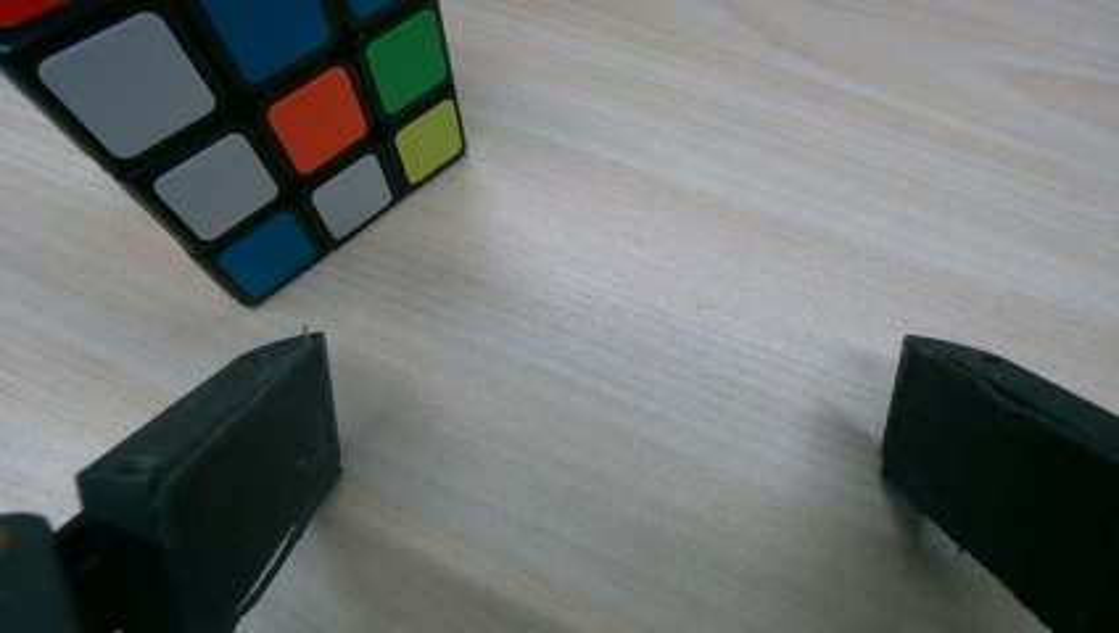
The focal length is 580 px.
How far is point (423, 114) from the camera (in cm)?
11.0
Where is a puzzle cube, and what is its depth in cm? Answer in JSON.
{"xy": [262, 112], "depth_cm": 8.4}
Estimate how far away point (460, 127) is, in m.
0.121
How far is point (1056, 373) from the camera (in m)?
0.103
